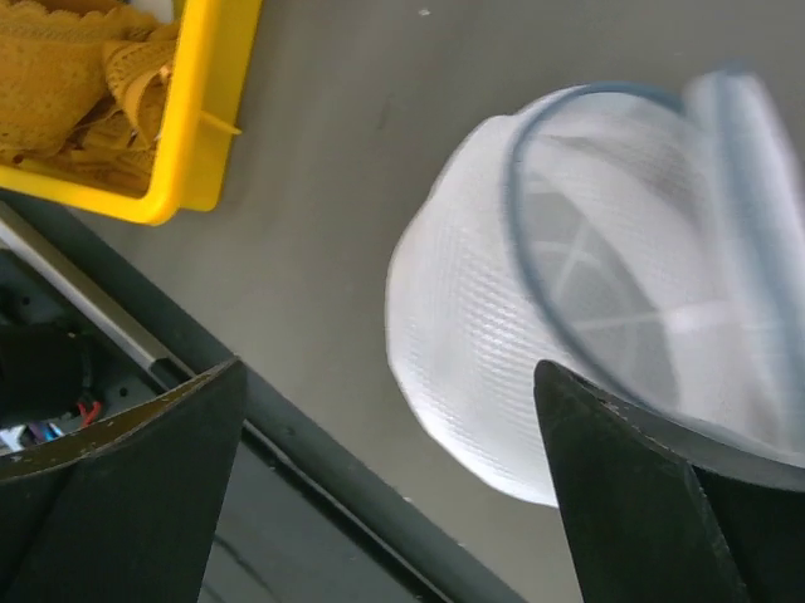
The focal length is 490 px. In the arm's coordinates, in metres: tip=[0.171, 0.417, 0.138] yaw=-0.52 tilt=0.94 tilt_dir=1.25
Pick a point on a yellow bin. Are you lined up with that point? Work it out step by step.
Yellow bin: pixel (216, 37)
Where the gripper would land if it went straight down: (453, 351)
Offset right in the picture ≈ -0.116 m
Offset up in the picture ≈ 0.164 m
Picture right, in the arm's axes = (cos(yaw), sin(yaw)) = (cos(-0.52), sin(-0.52)) = (0.868, -0.497)
Picture up, in the arm's axes = (-sin(yaw), cos(yaw)) = (0.497, 0.868)
Move = offset right × picture right + offset up × picture up = -0.116 × (0.868, -0.497) + 0.164 × (0.497, 0.868) = (-0.019, 0.200) m
New position = tip + move = (0.171, 0.417) + (-0.019, 0.200) = (0.152, 0.617) m
Length of the move = √((-0.019)² + 0.200²) = 0.201 m
Lined up (within 0.02 m)? 0.201 ≥ 0.02, so no
